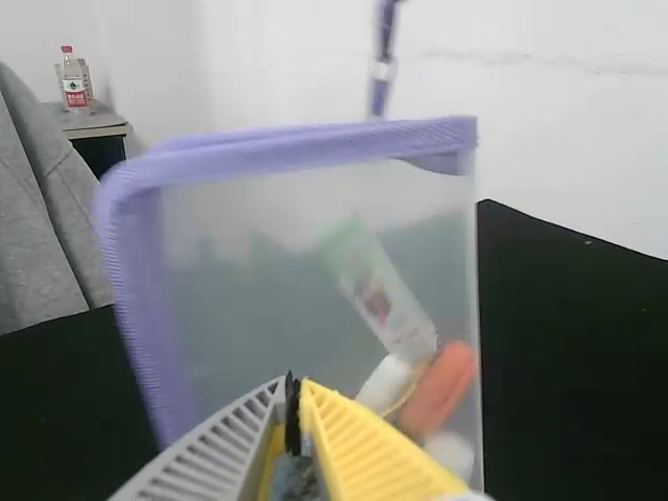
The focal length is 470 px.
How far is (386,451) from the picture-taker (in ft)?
0.301

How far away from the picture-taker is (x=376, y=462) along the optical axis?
0.089m

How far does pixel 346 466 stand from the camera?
0.089 meters

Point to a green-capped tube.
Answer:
(371, 287)

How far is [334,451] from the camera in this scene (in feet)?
0.306

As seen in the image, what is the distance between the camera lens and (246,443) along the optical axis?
0.303 ft

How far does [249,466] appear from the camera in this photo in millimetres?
86

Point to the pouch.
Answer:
(262,262)

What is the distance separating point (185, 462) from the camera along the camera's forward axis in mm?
86

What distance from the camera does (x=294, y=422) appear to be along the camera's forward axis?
0.368 ft

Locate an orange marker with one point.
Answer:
(438,387)
